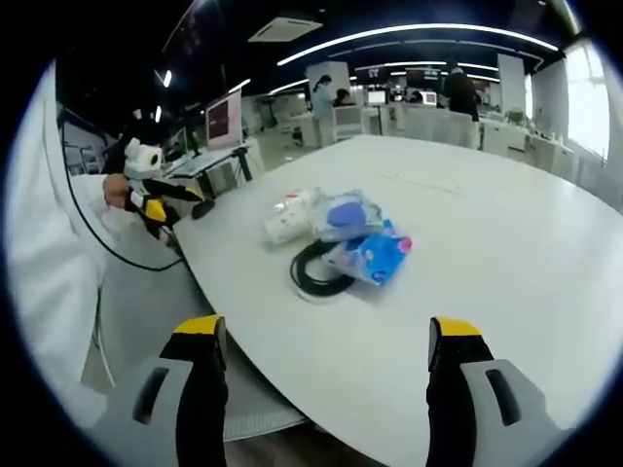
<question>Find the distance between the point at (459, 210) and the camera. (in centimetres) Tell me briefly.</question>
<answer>Approximately 40.2 cm.</answer>
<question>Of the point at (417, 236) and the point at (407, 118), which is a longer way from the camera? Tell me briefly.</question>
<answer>The point at (407, 118), I'd say.</answer>
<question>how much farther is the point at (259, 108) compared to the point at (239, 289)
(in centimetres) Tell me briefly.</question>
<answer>405.9 cm, approximately.</answer>
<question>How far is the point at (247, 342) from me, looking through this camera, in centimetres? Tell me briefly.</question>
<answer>23.4 cm.</answer>
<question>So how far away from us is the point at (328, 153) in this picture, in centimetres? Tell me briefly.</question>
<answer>94.4 cm.</answer>
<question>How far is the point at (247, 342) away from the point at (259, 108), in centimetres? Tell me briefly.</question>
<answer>Just about 540.3 cm.</answer>
